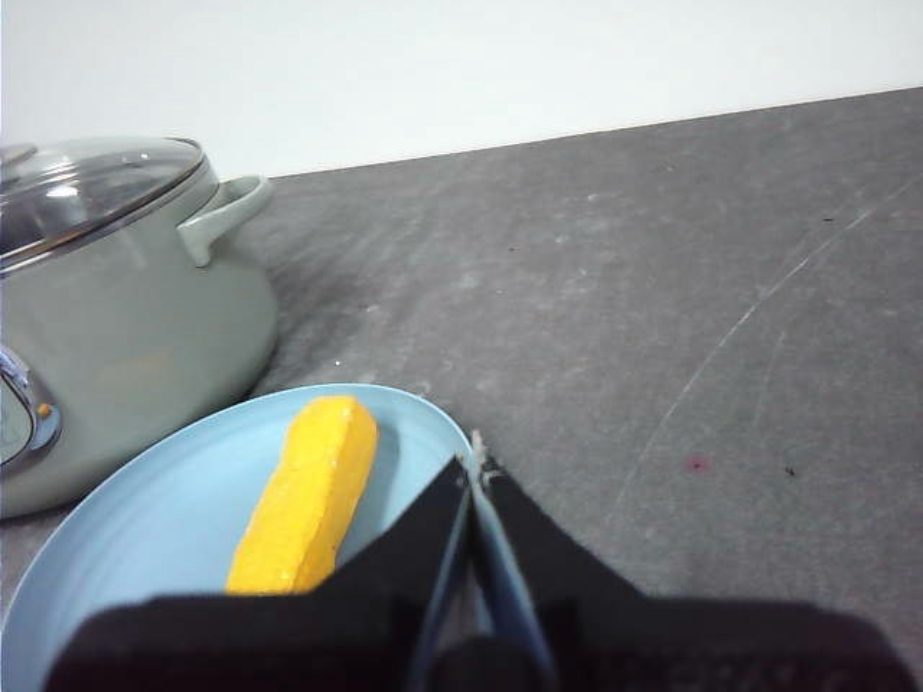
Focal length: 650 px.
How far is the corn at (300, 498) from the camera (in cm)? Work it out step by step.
Real size ≈ 4.1 cm
Edges: (266, 484), (353, 521)
Size in pixels = √((353 - 266)² + (521 - 484)²) = 95 px
Depth = focal length · real size / size in pixels = 650 · 4.1 / 95 = 28.1 cm
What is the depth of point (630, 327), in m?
0.388
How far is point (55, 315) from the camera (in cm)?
29.6
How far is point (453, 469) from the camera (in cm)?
11.9
